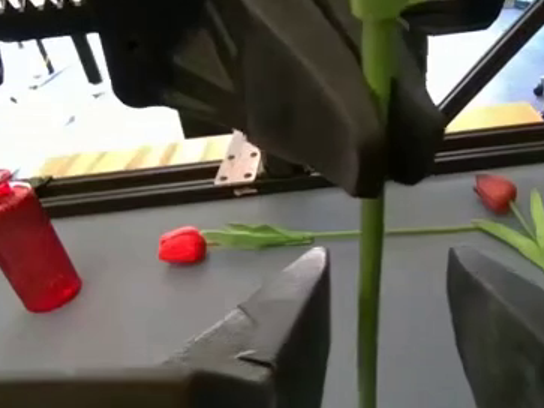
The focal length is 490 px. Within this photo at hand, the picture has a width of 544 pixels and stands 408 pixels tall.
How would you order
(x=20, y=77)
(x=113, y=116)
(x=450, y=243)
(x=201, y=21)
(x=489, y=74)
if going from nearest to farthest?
(x=201, y=21) → (x=450, y=243) → (x=489, y=74) → (x=113, y=116) → (x=20, y=77)

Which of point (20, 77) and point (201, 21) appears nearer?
point (201, 21)

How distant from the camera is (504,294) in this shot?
0.244ft

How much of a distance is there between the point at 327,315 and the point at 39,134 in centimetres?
369.6

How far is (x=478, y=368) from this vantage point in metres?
0.08

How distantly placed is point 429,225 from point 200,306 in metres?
0.24

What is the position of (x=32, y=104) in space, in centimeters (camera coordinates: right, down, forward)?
(-182.7, -77.5, 401.2)

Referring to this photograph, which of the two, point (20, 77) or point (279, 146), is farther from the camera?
point (20, 77)

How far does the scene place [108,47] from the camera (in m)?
0.11

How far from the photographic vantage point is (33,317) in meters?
0.49

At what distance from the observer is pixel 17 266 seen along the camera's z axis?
0.46 meters

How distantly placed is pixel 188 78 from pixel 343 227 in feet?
1.35

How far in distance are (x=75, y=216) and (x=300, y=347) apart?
0.62 m

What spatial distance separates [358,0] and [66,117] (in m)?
3.88

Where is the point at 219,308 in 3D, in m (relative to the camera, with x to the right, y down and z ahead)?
(-0.044, 0.092, 0.446)

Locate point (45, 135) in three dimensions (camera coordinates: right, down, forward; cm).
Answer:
(-146.4, -45.2, 340.8)

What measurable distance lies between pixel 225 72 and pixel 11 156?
346.3 cm

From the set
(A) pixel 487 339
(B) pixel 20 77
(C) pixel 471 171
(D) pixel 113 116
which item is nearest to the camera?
(A) pixel 487 339

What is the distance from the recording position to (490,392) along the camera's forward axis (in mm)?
78

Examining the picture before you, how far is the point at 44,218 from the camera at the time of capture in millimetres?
471

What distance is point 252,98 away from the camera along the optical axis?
0.315 ft

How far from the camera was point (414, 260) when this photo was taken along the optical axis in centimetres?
44.6
